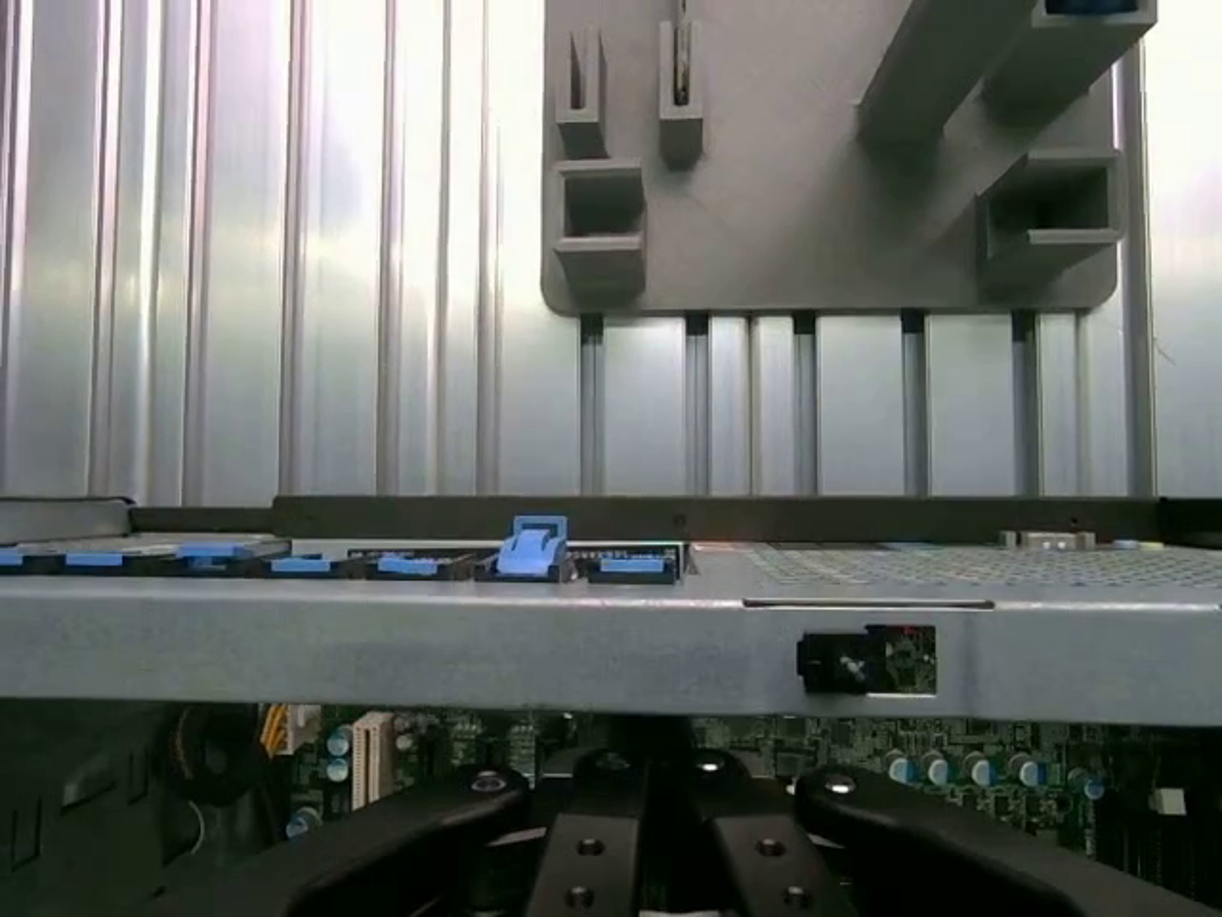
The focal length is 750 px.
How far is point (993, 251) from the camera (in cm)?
25.9
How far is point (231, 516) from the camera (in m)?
0.288
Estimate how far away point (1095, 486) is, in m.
0.270
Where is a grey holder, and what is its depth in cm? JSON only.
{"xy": [1051, 214], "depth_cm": 25.4}
